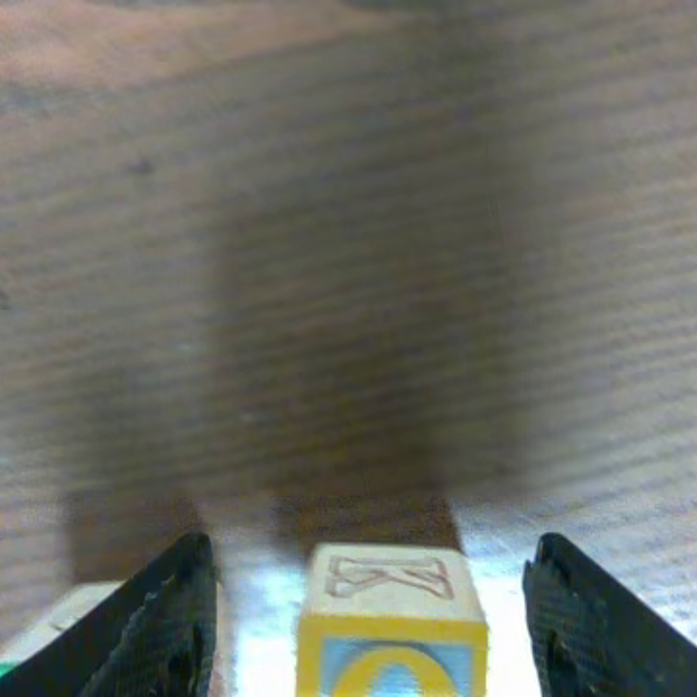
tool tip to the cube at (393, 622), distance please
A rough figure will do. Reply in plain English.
Close to 1 cm.
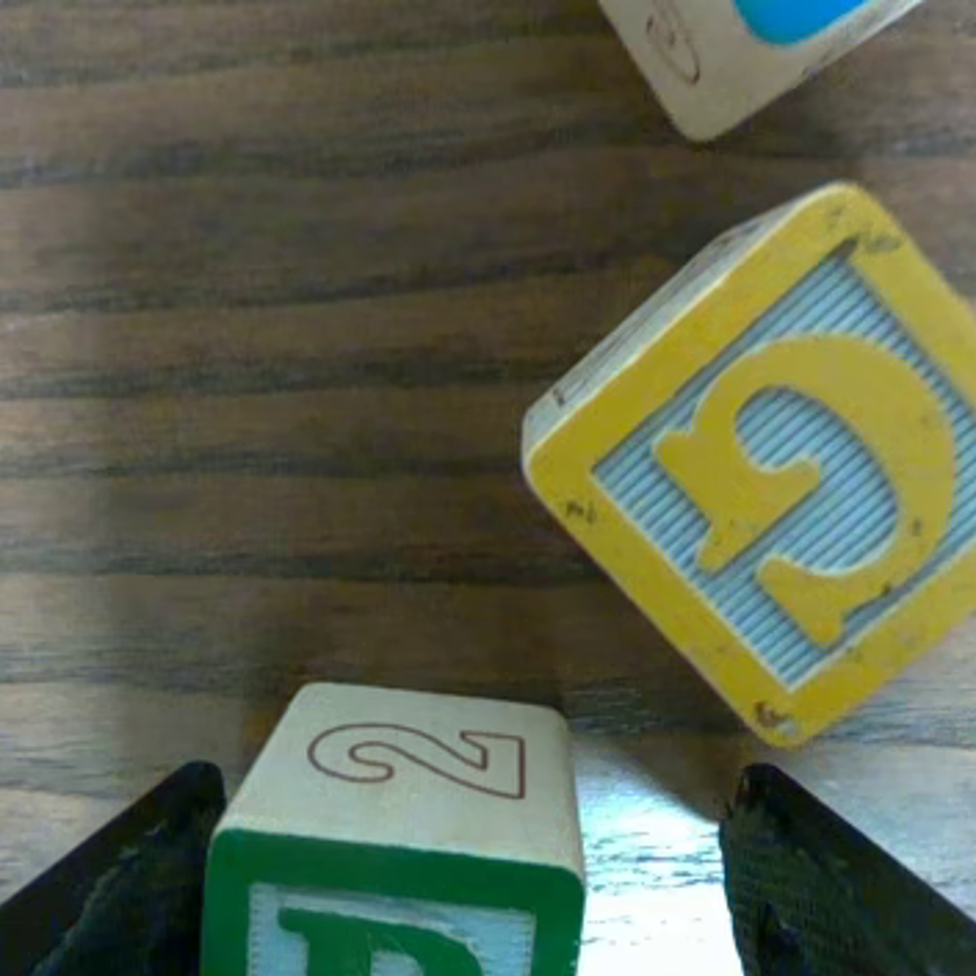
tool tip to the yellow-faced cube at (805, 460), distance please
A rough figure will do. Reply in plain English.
Close to 5 cm.
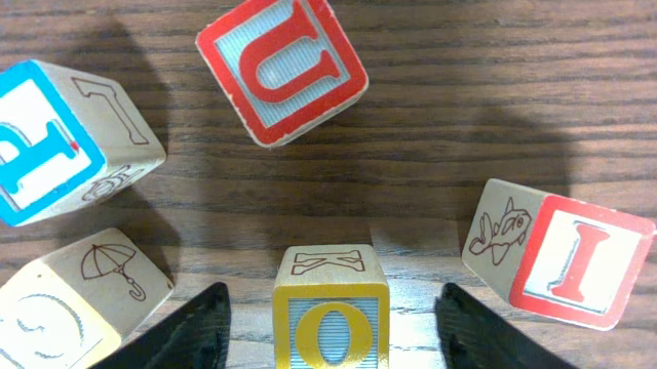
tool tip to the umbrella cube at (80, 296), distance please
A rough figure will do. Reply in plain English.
Close to 6 cm.
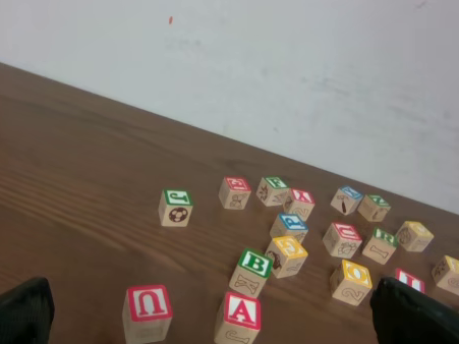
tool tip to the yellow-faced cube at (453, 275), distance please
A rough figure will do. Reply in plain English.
Close to 43 cm.
